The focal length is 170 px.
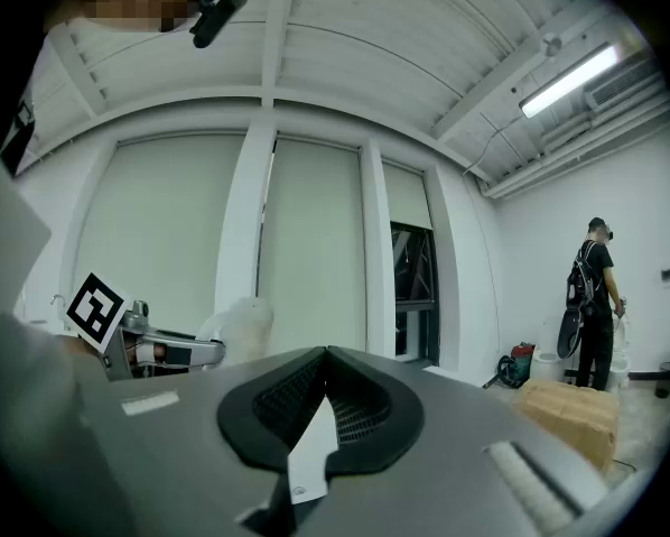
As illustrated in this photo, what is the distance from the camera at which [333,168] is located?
137.7 cm

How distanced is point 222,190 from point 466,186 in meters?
2.696

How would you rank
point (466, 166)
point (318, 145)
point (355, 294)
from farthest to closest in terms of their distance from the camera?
1. point (466, 166)
2. point (318, 145)
3. point (355, 294)

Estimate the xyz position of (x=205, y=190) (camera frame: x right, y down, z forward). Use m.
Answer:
(-0.960, -0.589, 1.009)

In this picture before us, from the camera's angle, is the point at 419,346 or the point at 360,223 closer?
the point at 360,223

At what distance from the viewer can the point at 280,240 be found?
1.148 m

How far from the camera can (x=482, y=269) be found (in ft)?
5.140

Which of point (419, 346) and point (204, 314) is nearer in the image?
point (204, 314)

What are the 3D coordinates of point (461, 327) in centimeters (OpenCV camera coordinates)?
(116.3, 54.4, 131.5)

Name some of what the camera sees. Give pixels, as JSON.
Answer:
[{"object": "pale textured strip", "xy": [532, 478]}]

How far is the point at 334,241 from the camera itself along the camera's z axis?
1269 mm

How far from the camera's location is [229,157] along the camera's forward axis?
3.590 feet

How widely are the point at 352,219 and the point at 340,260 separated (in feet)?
1.214

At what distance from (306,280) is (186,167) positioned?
1.355m

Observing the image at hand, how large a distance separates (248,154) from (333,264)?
1018 millimetres

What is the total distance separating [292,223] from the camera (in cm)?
119.1

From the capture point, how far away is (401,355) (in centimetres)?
171.2

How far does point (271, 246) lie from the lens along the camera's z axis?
44.23 inches
